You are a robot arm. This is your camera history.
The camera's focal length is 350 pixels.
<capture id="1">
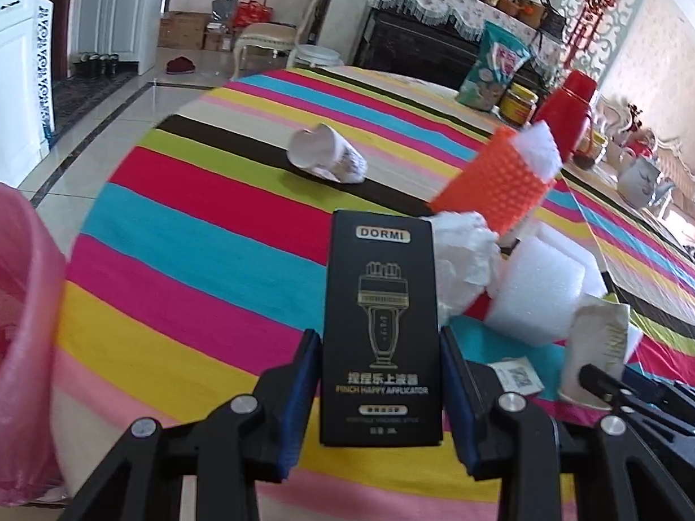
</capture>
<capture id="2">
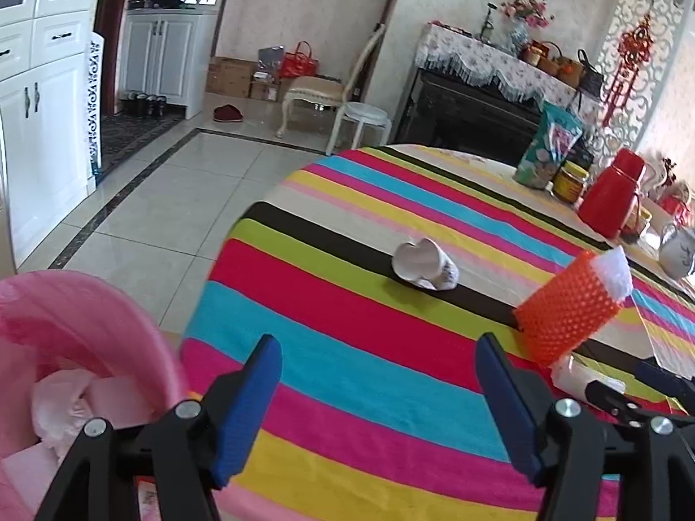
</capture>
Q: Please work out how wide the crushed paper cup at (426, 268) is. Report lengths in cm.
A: 5.1
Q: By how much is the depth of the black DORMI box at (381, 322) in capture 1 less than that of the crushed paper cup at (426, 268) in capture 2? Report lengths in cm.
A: 24.5
